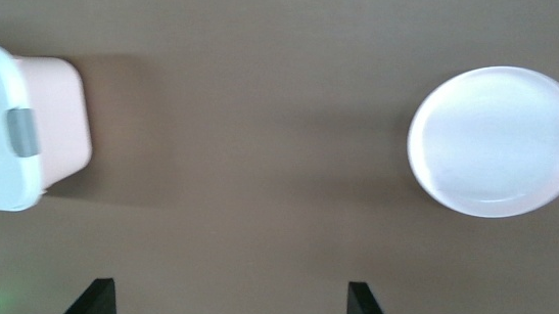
left/right shift for the plate at <497, 141> = Right by 11.8 in.
the plate at <497, 141> approach depth from the fingertips = 12.4 in.
